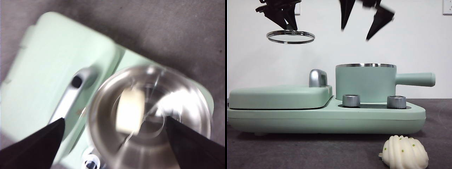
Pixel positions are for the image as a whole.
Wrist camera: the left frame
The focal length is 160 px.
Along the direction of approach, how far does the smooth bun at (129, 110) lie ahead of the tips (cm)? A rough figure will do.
8 cm.

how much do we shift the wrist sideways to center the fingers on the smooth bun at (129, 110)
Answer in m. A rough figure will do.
0.02 m right.

